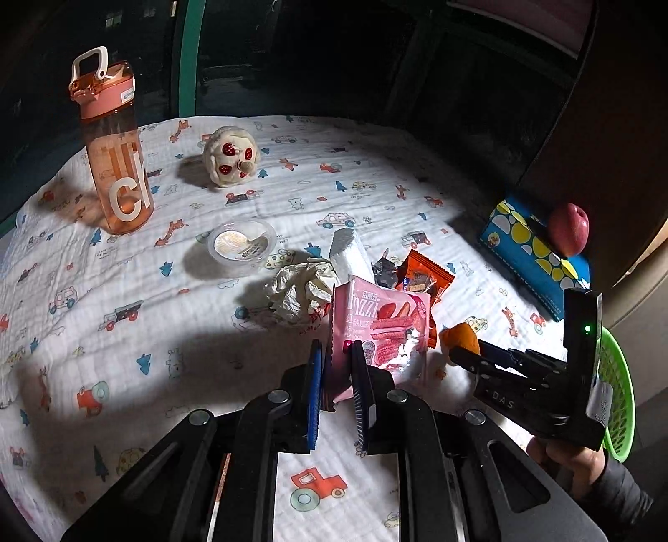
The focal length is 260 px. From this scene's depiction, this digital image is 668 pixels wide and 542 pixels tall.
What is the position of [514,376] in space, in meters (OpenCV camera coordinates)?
(0.145, 0.074, 0.158)

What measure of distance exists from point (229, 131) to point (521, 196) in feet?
1.770

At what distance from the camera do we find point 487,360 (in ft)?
0.644

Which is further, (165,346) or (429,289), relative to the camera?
(429,289)

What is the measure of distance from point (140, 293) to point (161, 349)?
0.230ft

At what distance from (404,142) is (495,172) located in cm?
27.1

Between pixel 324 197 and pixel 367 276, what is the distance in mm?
193

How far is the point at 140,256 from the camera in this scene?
234mm

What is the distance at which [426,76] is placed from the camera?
1.850ft

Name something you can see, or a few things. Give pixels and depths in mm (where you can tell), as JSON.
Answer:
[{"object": "clear lidded cup", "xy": [242, 246]}, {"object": "pink Franzzi snack wrapper", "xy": [382, 329], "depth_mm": 154}, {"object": "apple", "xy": [569, 228]}, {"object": "crumpled paper ball", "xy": [302, 287], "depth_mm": 207}, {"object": "plush toy", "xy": [229, 156], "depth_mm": 293}, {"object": "orange water bottle", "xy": [114, 154]}]

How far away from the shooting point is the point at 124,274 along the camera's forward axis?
21.5cm

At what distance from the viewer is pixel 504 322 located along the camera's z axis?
0.965ft

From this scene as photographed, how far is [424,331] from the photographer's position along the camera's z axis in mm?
170

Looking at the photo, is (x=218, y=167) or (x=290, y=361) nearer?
(x=290, y=361)

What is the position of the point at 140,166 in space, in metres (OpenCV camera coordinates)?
(-0.226, -0.138, 0.215)

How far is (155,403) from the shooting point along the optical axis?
0.157 m

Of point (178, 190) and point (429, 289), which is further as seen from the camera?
point (178, 190)

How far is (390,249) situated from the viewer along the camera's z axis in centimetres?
32.9
